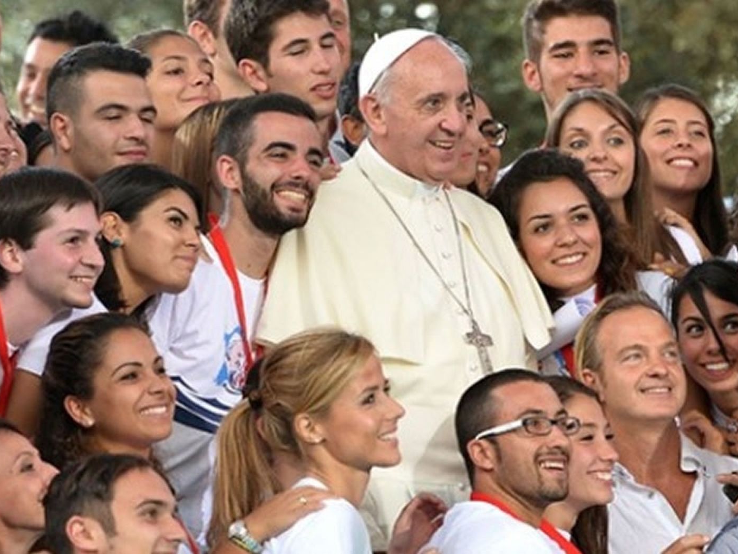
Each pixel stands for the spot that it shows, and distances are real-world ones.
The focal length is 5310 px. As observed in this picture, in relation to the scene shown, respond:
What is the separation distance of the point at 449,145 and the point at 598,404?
3.57ft

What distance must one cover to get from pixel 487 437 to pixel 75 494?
2.07 meters

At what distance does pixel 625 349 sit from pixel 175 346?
165cm

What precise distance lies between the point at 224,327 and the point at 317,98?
2459 millimetres

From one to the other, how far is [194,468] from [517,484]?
126 centimetres

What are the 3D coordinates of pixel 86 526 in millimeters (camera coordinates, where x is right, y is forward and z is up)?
(-751, 14126, -663)

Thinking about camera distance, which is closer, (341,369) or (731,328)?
(341,369)

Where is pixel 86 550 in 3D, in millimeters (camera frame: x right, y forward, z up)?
(-748, 14056, -724)

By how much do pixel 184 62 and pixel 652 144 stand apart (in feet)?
6.97

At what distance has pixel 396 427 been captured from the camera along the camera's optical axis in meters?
15.5

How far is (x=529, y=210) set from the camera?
18.2 meters

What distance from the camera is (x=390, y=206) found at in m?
17.3

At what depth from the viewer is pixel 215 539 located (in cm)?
1527

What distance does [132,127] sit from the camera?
58.8 feet

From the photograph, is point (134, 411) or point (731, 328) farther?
point (731, 328)

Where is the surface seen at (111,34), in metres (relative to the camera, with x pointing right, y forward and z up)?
(-1.16, 23.89, 1.09)

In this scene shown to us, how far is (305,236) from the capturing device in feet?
56.0

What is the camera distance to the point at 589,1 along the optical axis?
2134cm

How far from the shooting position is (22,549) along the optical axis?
14.5m

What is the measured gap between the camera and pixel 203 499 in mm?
16563
